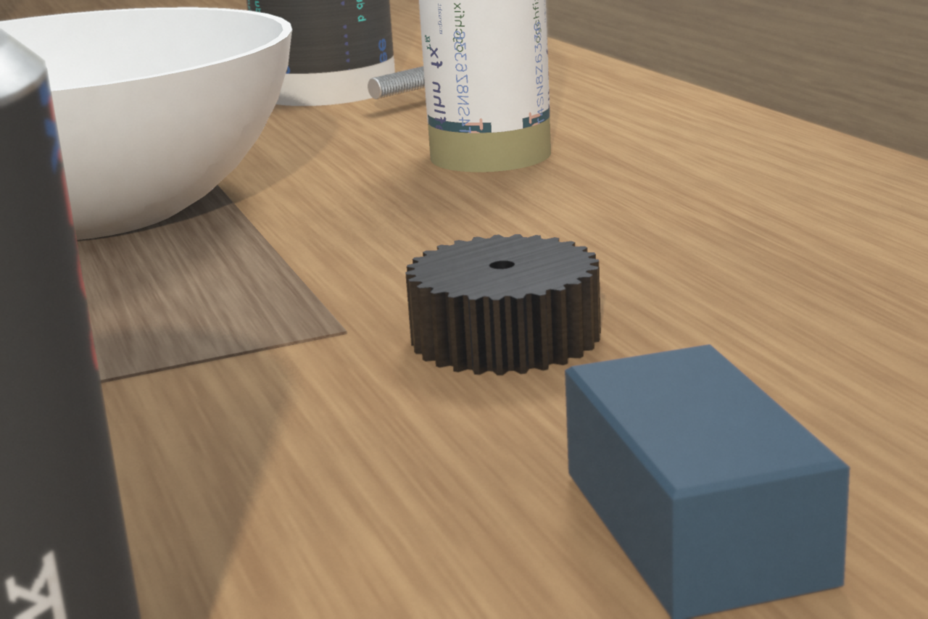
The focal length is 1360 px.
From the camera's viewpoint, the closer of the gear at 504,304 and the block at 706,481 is the block.
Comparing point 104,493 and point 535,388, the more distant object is point 535,388.
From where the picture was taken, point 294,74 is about 63.0 cm away.
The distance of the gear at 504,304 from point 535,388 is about 2.2 cm.
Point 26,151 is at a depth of 16.7 cm.
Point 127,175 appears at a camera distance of 42.5 cm.
